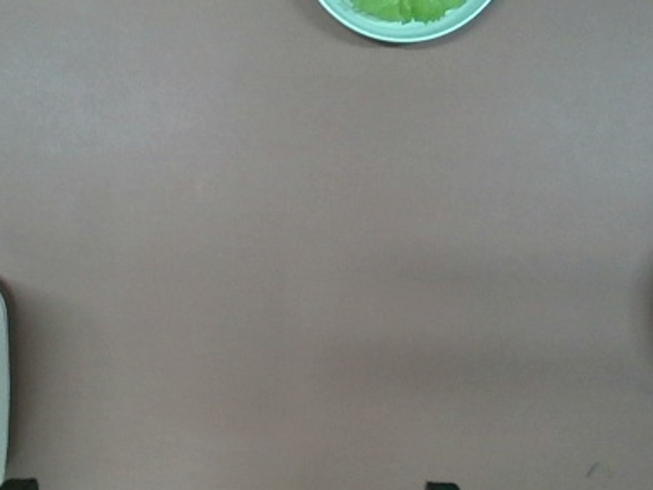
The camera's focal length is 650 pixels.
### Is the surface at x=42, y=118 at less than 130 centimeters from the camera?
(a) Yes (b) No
a

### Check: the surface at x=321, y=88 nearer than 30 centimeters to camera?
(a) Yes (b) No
b

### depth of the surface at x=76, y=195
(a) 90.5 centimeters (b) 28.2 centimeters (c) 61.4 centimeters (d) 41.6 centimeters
c

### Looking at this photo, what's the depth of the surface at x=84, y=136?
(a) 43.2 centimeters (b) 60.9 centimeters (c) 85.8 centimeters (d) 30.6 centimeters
b

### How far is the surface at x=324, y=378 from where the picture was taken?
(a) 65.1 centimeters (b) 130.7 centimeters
a

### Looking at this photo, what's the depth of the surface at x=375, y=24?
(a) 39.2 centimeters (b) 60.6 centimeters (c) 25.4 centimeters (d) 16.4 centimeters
b

